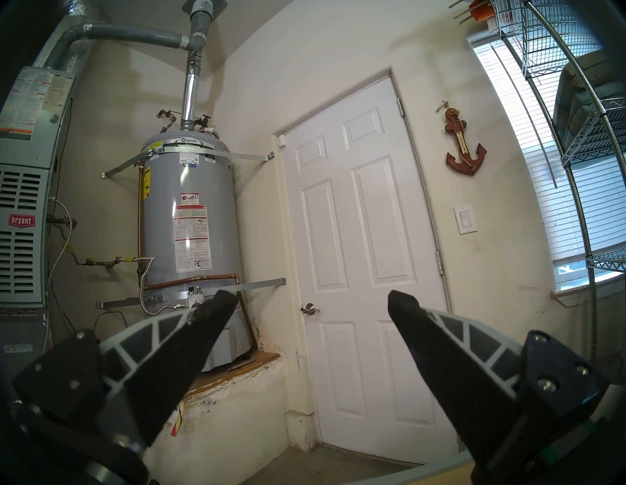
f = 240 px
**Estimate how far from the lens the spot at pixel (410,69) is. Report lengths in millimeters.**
Approximately 1077 mm

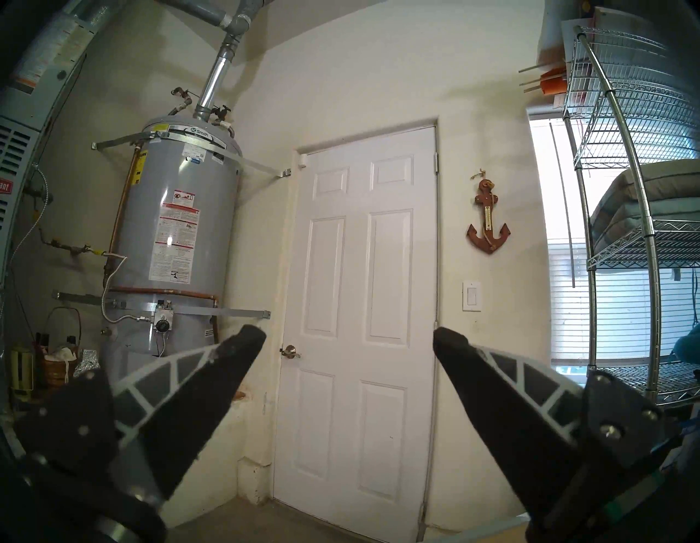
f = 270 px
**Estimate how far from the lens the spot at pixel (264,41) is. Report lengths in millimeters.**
Approximately 1938 mm

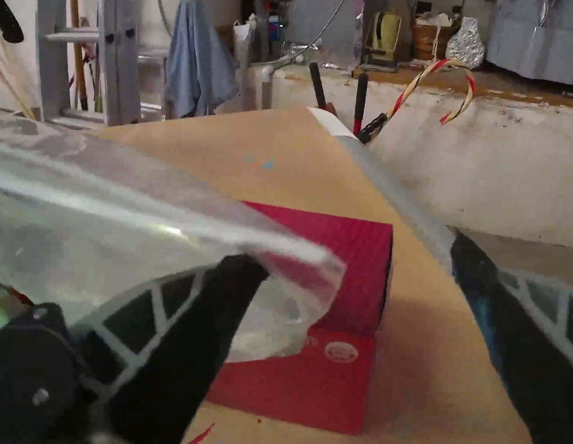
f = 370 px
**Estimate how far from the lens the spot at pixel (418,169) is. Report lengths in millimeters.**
Approximately 1371 mm

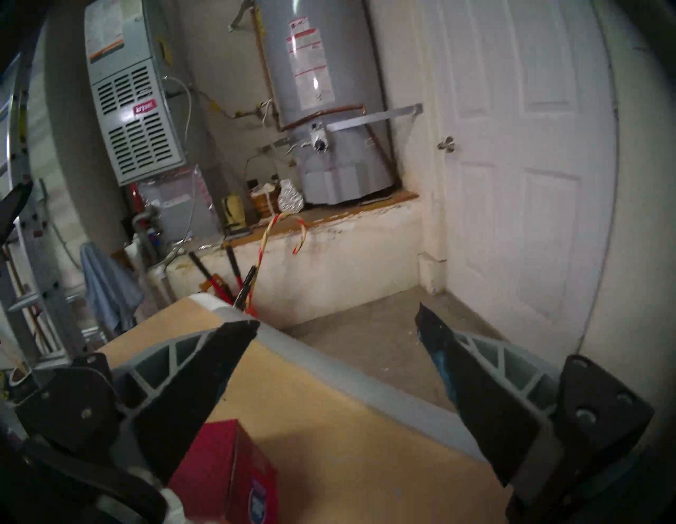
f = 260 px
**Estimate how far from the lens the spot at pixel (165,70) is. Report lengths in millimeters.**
Approximately 1043 mm

